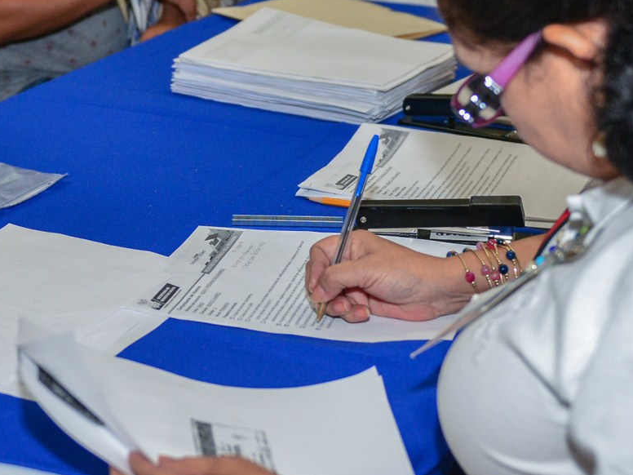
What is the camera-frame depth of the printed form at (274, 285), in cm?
121.5
